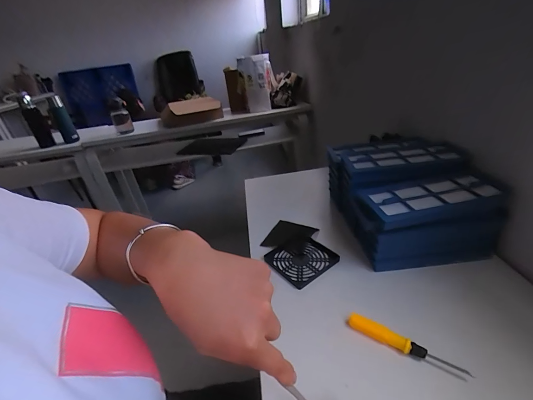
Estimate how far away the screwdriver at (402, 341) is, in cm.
33.6
